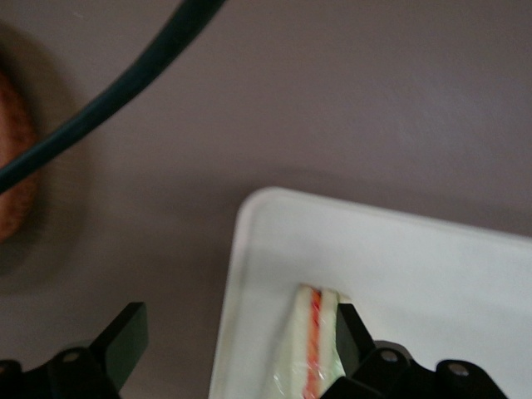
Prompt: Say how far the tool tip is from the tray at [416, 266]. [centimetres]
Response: It measures 16.9 centimetres.

